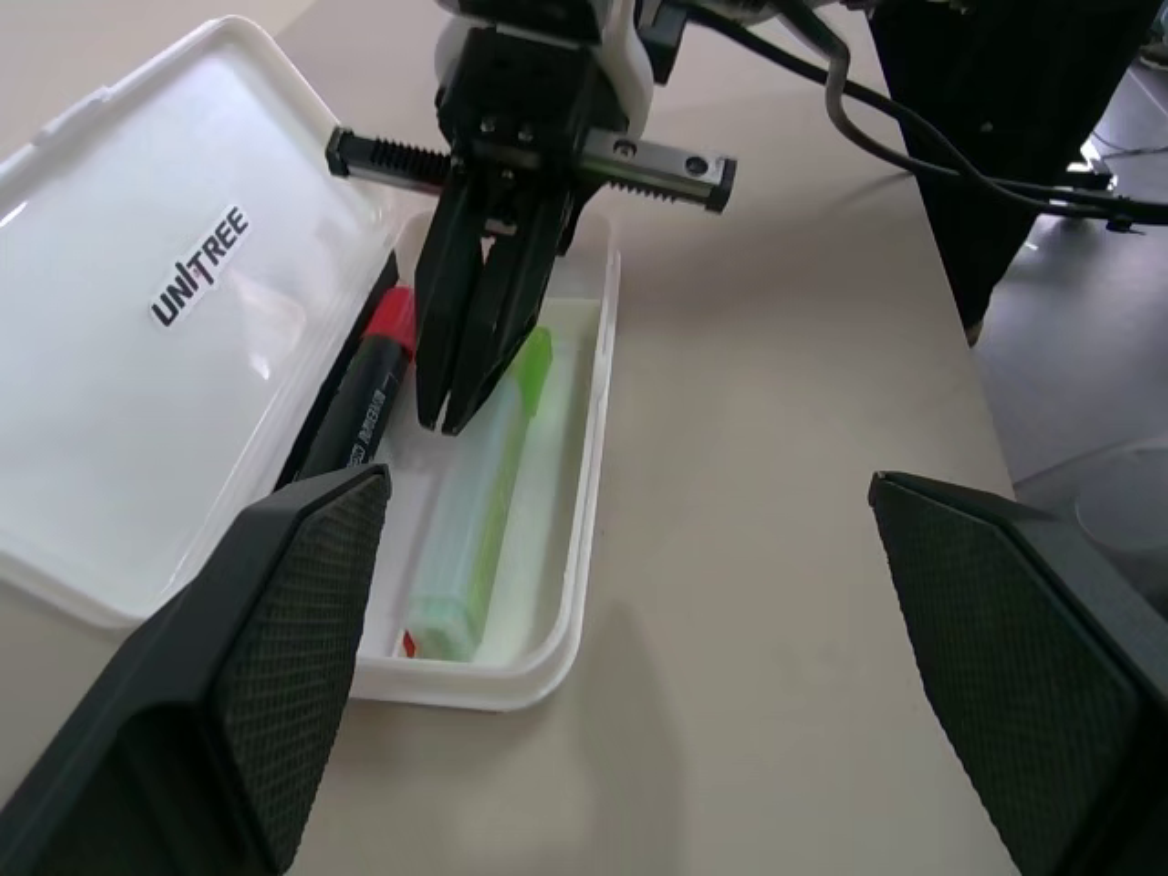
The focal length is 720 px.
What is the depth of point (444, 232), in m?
0.195
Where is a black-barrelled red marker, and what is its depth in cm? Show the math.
Location: (367, 375)
Opposite edges: (344, 378), (393, 401)
Size in pixels = √((393 - 344)² + (401 - 378)²) = 54 px
True size ≈ 1.8 cm
Depth = focal length · true size / size in pixels = 720 · 1.8 / 54 = 24.0 cm
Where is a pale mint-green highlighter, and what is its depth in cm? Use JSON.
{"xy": [479, 530], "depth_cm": 19.9}
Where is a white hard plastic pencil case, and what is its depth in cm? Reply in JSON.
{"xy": [148, 349], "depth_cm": 20.0}
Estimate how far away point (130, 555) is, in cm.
17.8
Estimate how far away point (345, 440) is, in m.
0.218
